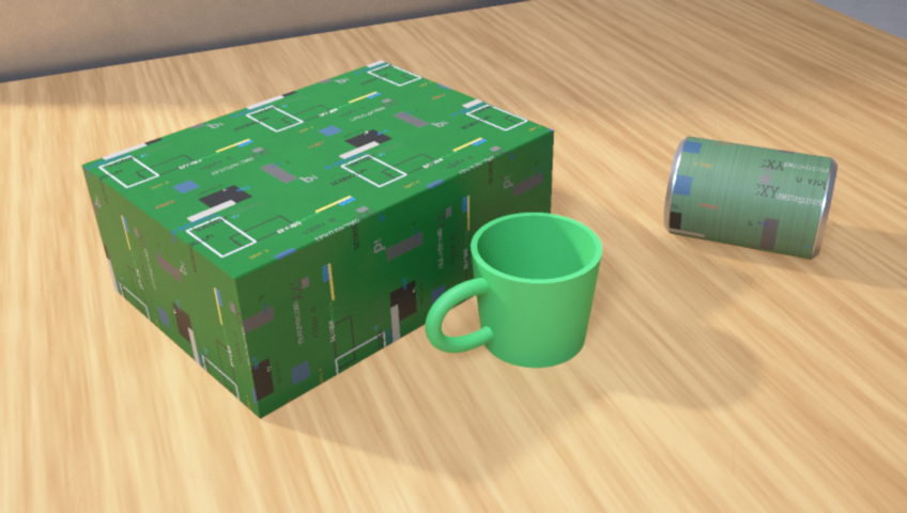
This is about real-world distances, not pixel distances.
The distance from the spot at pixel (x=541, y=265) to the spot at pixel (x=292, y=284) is 7.0 inches.
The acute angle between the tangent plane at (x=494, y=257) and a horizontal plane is 85°.
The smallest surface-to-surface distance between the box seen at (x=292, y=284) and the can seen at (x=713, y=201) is 3.3 inches.
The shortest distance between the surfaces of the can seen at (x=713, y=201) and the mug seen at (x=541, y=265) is 4.1 inches.
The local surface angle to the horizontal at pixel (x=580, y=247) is 85°.
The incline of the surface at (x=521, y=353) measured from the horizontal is 84°.
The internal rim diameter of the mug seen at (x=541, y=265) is 2.9 inches.
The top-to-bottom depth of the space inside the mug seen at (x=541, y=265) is 2.5 inches.
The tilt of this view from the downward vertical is 57°.
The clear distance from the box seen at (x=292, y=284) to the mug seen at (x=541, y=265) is 0.7 inches.
